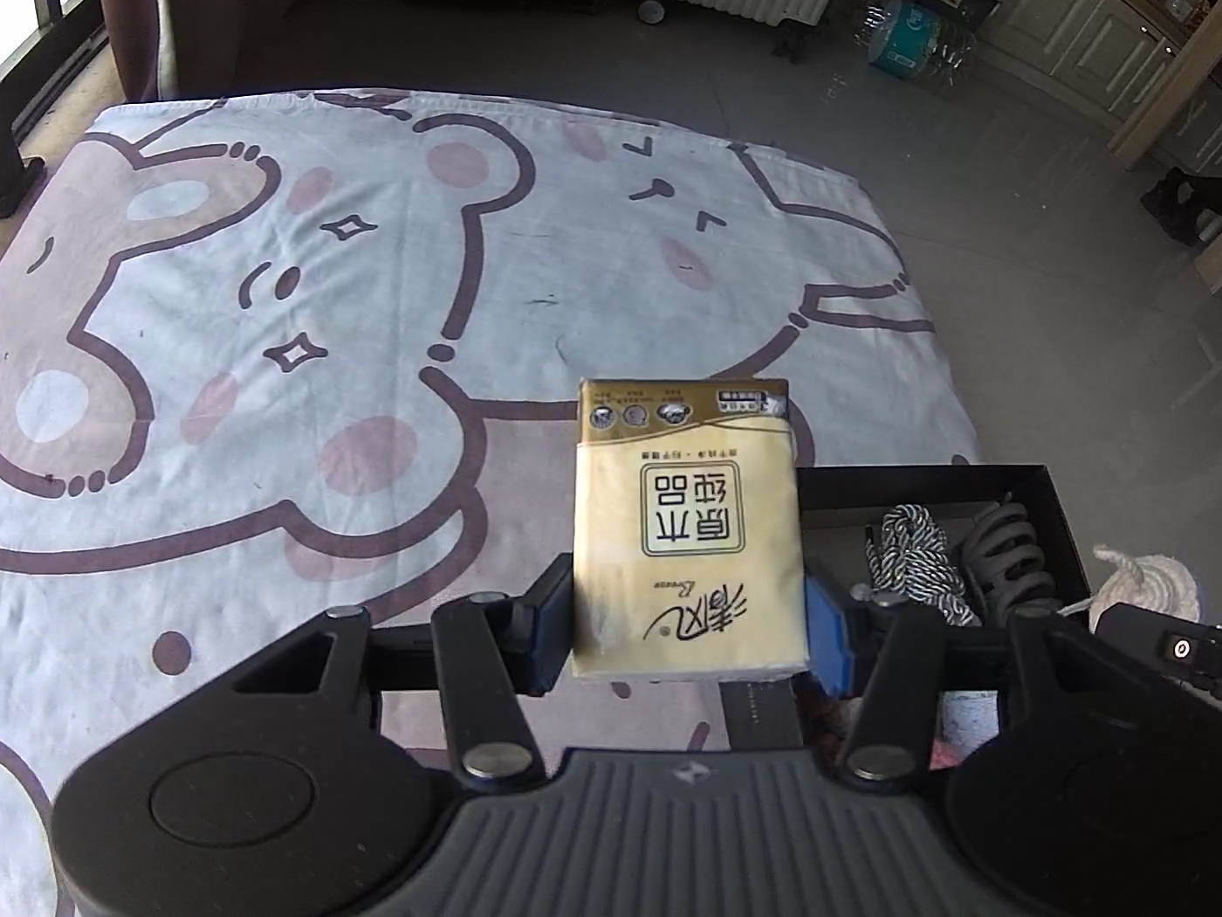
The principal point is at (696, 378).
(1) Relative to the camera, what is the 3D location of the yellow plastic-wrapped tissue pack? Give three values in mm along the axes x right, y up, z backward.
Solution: [-1, -26, -137]
